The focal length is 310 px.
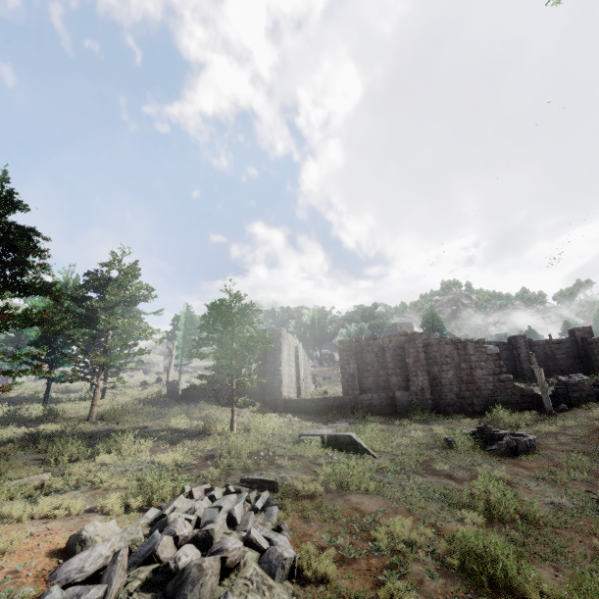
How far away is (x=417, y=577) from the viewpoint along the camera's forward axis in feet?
18.8

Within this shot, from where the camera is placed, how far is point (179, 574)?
4685mm

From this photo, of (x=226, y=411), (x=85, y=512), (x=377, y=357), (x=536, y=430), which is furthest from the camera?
(x=377, y=357)

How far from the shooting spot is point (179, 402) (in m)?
25.1

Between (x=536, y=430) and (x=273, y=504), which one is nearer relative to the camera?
(x=273, y=504)

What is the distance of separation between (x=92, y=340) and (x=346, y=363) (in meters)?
17.5

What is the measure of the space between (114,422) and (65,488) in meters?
11.8

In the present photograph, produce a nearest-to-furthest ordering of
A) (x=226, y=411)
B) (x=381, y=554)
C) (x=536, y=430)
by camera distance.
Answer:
(x=381, y=554), (x=536, y=430), (x=226, y=411)

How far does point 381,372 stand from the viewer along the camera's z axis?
77.9 feet

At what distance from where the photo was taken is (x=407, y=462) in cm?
1278

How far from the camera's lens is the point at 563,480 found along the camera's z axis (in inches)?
404

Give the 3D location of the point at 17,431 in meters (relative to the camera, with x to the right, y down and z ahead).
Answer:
(-14.73, 7.00, 16.60)

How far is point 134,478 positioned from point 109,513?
88.3 inches

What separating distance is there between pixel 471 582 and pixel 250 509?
189 inches

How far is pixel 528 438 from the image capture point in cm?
1352

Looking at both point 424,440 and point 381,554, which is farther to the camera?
point 424,440

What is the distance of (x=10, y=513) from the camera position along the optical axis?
699 cm

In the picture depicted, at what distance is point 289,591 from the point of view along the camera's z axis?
17.1ft

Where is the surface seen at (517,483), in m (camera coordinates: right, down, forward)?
(7.41, 6.32, 10.48)

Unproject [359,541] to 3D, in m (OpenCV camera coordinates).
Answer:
(1.32, 5.37, 6.84)

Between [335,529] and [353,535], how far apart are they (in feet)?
1.60

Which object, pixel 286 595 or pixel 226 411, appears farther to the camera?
pixel 226 411

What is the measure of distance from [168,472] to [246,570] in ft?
21.3
